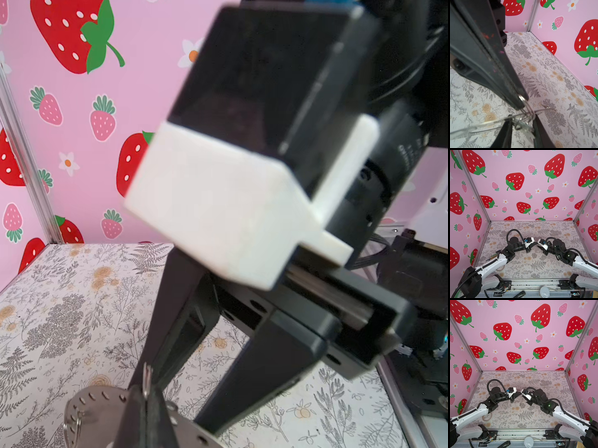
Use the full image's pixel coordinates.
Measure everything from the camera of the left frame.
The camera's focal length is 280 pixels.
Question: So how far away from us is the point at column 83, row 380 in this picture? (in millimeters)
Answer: 376

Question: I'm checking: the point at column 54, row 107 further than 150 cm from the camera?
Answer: No

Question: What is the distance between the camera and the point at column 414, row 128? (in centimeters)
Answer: 17.0

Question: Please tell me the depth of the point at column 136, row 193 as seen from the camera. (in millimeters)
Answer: 61

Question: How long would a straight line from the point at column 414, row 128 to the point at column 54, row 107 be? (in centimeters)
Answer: 69.9

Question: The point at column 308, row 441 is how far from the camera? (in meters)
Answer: 0.340

